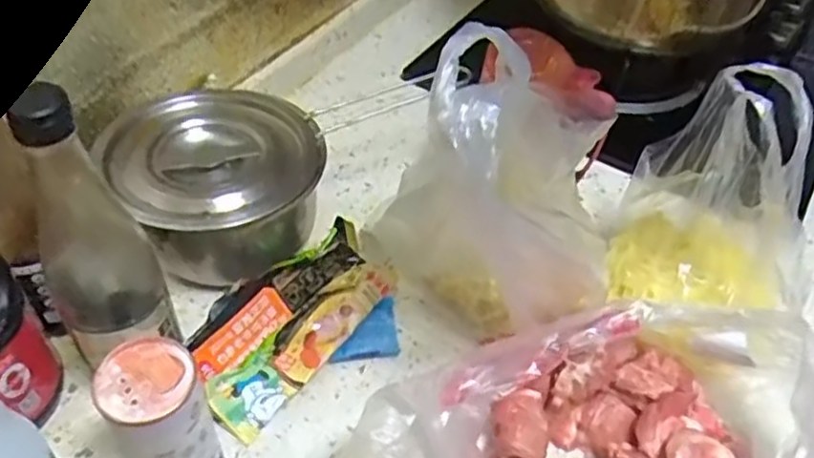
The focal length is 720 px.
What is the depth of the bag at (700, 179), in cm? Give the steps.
Endpoints: (731, 66), (731, 286)
True size ≈ 16.8 cm
Size in the image = 286 − 66 = 220 px
Depth = focal length × true size / size in the image = 720 × 16.8 / 220 = 55.0 cm
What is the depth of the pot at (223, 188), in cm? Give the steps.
Endpoints: (91, 156), (327, 156)
True size ≈ 19.4 cm
Size in the image = 327 − 91 = 236 px
Depth = focal length × true size / size in the image = 720 × 19.4 / 236 = 59.2 cm
